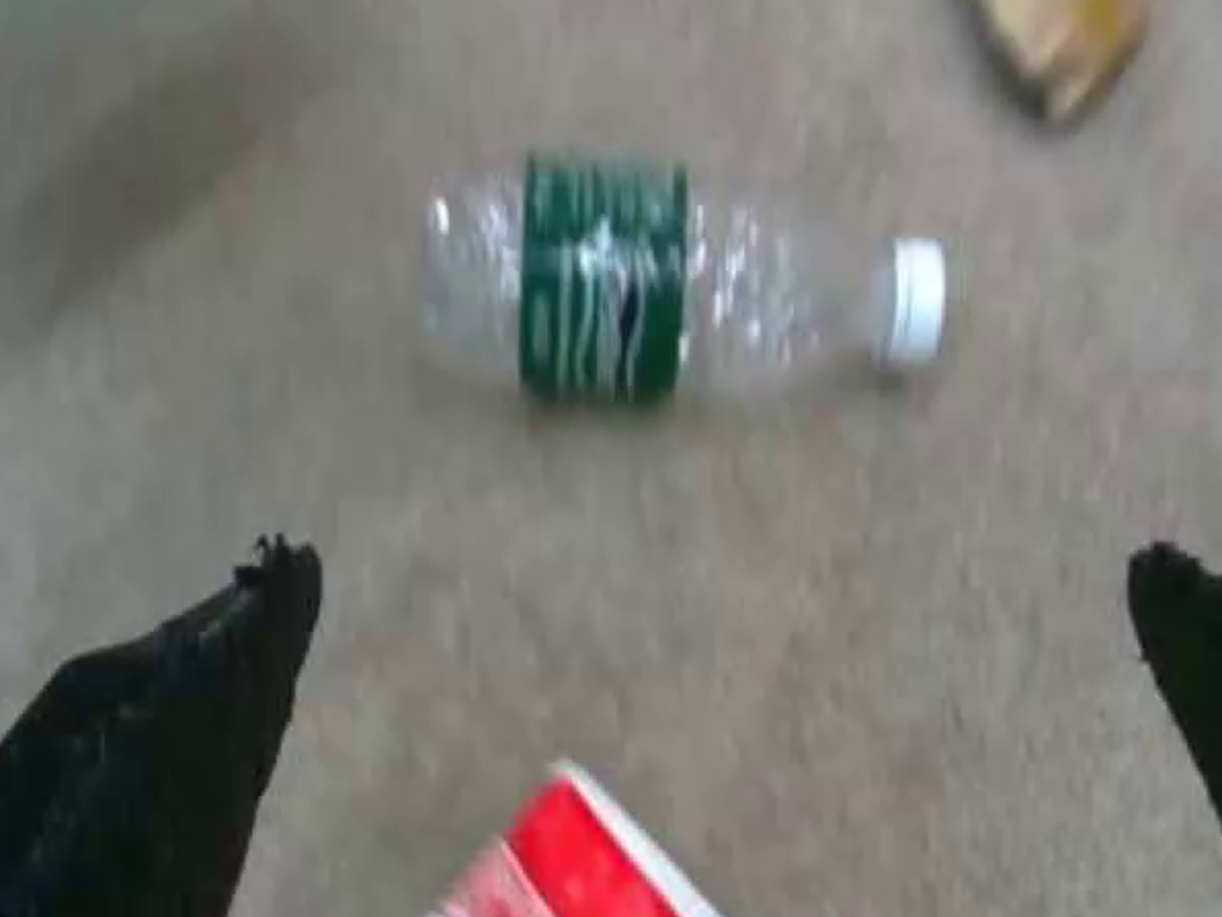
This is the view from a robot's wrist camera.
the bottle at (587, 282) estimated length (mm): 181
